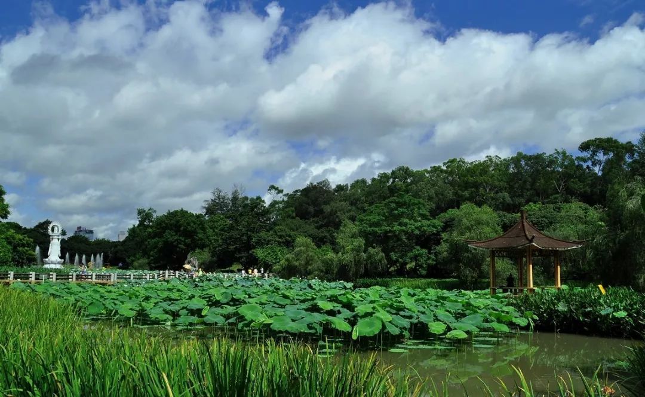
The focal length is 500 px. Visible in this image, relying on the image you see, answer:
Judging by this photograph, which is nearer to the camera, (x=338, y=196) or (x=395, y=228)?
(x=395, y=228)

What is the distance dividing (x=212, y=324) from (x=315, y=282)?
1028cm

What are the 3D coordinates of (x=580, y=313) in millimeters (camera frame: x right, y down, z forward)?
(5598, 2498, 10844)

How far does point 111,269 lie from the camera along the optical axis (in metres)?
50.1

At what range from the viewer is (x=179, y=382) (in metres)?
2.75

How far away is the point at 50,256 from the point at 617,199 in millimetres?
38066

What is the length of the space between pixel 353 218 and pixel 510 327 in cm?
4241

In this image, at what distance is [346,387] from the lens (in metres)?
2.66

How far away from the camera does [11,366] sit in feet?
10.5

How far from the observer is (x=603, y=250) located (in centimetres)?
2031

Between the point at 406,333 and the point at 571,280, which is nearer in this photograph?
the point at 406,333

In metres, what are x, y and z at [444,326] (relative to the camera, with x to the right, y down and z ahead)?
(1.96, 2.06, 8.07)

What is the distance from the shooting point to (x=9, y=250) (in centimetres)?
3284

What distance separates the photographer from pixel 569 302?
11.2 m

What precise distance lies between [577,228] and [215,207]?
60513 millimetres

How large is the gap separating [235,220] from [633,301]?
45742 mm

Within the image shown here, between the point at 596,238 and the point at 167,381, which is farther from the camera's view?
the point at 596,238

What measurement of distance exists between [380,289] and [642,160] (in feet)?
66.9

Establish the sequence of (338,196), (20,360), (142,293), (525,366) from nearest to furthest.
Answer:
(20,360)
(525,366)
(142,293)
(338,196)

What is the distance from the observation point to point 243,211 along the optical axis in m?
54.2

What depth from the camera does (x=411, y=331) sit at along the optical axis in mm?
9734

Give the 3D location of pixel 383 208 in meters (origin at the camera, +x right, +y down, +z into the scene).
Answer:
(4.29, 0.74, 35.31)

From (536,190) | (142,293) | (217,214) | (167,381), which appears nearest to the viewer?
(167,381)
